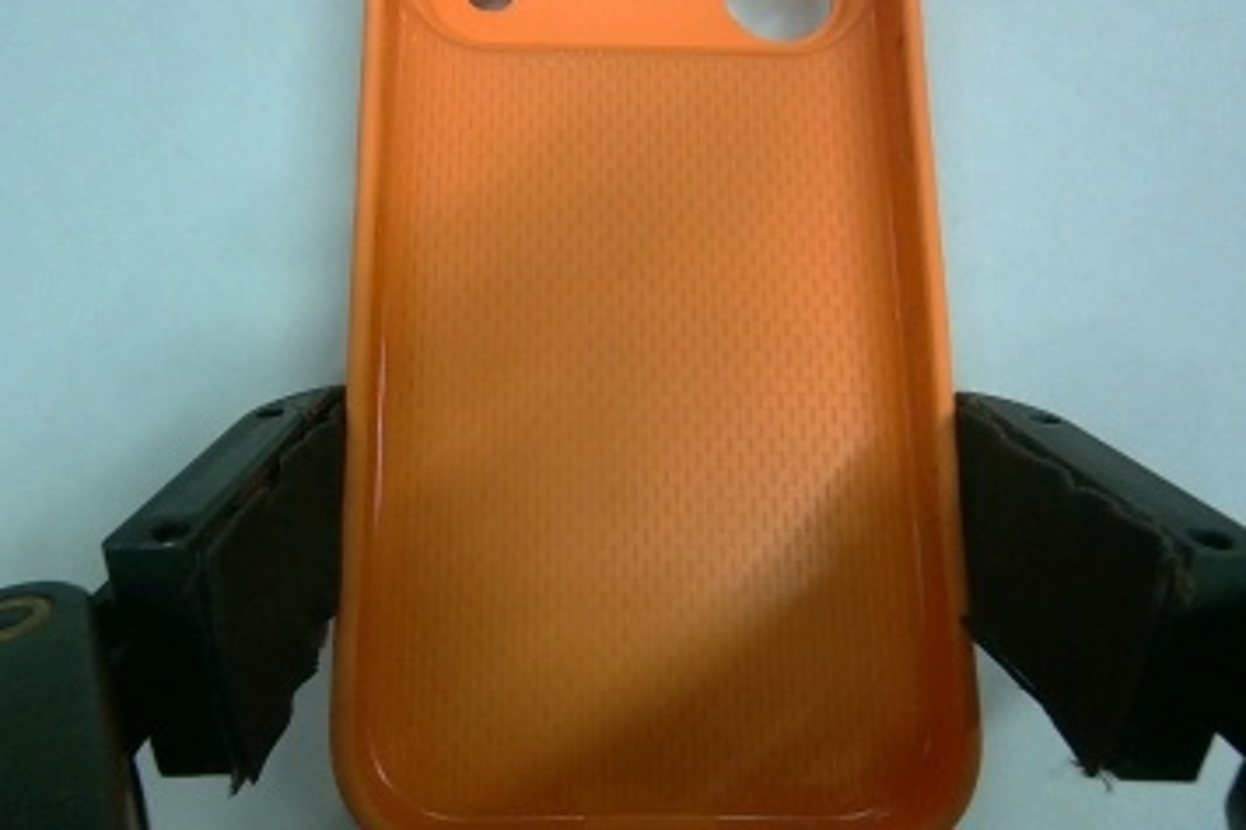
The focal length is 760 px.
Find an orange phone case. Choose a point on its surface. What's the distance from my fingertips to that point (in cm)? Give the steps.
Where the fingertips would meet: pixel (638, 461), depth ≈ 11.4 cm
Orange phone case: pixel (645, 425), depth ≈ 9.1 cm
Forward = object depth - fingertip depth = 9.1 - 11.4 = -2.3 cm
Right of the fingertips ≈ -0.1 cm
Down from the fingertips ≈ -0.6 cm
Straight-line distance = √(forward² + right² + down²) = √((-2.3)² + (-0.1)² + (-0.6)²) = 2.4 cm
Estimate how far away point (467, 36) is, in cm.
9.9
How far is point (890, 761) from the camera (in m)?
0.085
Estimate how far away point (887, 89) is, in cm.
9.7
